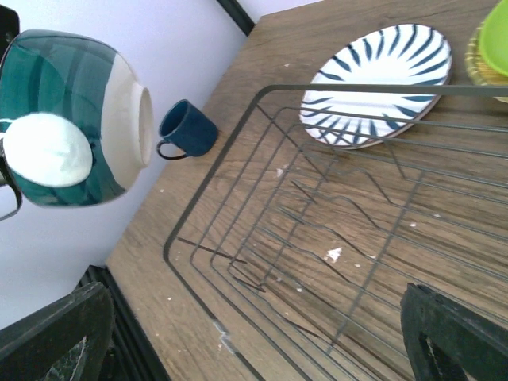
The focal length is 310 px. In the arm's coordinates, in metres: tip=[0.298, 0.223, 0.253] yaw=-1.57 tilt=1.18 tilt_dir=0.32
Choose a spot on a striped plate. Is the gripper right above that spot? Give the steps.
Striped plate: at (408, 53)
Spot straight below the gripper: (435, 375)
Gap right in the picture ≈ 0.085 m (measured in the arm's xy plane; from this camera angle, the point appears left of the landing spot)
Gap up in the picture ≈ 0.362 m
Picture right, in the arm's axes = (cos(yaw), sin(yaw)) = (cos(-1.57), sin(-1.57)) = (0.001, -1.000)
Picture up, in the arm's axes = (-sin(yaw), cos(yaw)) = (1.000, 0.001)
Move = gap right × picture right + gap up × picture up = 0.085 × (0.001, -1.000) + 0.362 × (1.000, 0.001) = (0.362, -0.085) m
New position = tip + move = (0.298, 0.223) + (0.362, -0.085) = (0.660, 0.138) m
Distance to move = √(0.362² + (-0.085)²) = 0.372 m
Lined up (within 0.02 m)? 0.372 ≥ 0.02, so no
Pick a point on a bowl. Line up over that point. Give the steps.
Bowl: at (76, 114)
Spot straight below the gripper: (435, 375)
Gap right in the picture ≈ -0.082 m
Gap up in the picture ≈ 0.099 m
Picture right, in the arm's axes = (cos(yaw), sin(yaw)) = (cos(-1.57), sin(-1.57)) = (0.001, -1.000)
Picture up, in the arm's axes = (-sin(yaw), cos(yaw)) = (1.000, 0.001)
Move = gap right × picture right + gap up × picture up = -0.082 × (0.001, -1.000) + 0.099 × (1.000, 0.001) = (0.099, 0.082) m
New position = tip + move = (0.298, 0.223) + (0.099, 0.082) = (0.397, 0.305) m
Distance to move = √(0.099² + 0.082²) = 0.129 m
Lined up to begin with (within 0.02 m)? 0.129 ≥ 0.02, so no
